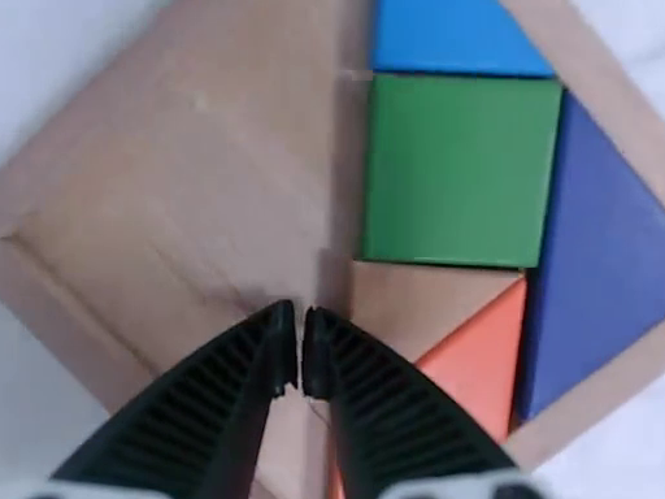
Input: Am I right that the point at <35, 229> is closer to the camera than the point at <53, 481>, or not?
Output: No
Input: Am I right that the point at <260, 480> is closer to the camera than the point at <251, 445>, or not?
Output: No
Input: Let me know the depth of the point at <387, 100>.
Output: 10.8cm
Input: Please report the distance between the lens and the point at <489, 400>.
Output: 12.0cm
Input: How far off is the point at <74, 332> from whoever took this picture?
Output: 12.0cm
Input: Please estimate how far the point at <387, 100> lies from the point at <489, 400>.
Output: 6.3cm
